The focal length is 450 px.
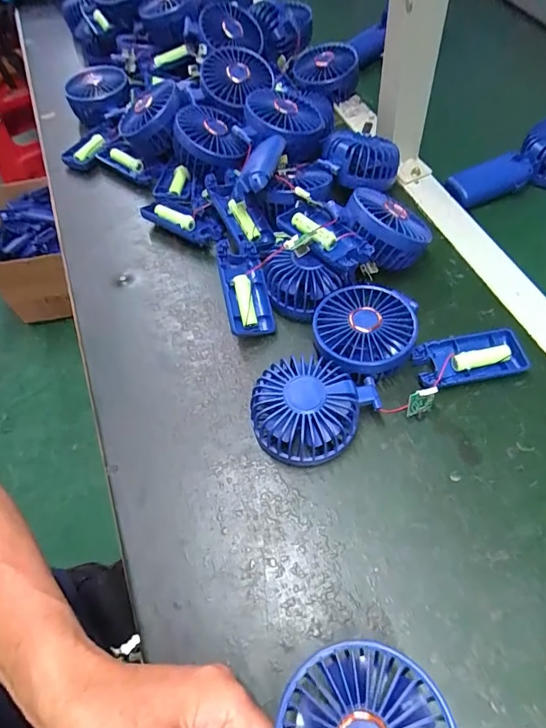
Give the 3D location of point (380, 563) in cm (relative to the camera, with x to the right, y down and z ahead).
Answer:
(7.7, 14.5, 31.3)

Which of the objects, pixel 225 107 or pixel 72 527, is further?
pixel 72 527

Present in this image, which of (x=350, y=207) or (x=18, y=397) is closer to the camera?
(x=350, y=207)

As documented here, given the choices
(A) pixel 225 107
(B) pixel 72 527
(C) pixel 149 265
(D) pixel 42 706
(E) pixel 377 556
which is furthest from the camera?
(B) pixel 72 527

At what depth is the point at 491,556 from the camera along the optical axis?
1.020ft

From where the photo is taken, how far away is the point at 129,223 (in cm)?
54.6

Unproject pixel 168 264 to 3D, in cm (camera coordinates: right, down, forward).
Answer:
(-11.4, -10.7, 49.7)

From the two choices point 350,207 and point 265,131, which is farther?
point 265,131

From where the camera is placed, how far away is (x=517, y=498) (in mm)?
332

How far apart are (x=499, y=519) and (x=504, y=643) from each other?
0.083 meters

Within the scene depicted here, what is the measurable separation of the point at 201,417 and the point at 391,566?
194 mm

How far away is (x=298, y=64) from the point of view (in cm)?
67.6

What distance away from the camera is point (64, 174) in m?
0.590

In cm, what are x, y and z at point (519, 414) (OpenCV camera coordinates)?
(20.8, 4.4, 37.1)

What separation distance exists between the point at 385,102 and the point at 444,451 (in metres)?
0.406

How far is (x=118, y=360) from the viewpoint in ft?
1.398

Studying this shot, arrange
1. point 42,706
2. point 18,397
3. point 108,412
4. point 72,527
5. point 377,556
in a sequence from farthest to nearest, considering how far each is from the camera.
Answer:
1. point 18,397
2. point 72,527
3. point 108,412
4. point 377,556
5. point 42,706

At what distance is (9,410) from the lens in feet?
4.249

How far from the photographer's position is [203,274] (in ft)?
1.601

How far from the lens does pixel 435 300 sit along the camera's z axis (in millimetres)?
446

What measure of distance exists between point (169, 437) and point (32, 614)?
0.532 feet

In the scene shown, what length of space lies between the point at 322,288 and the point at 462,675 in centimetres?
31.9
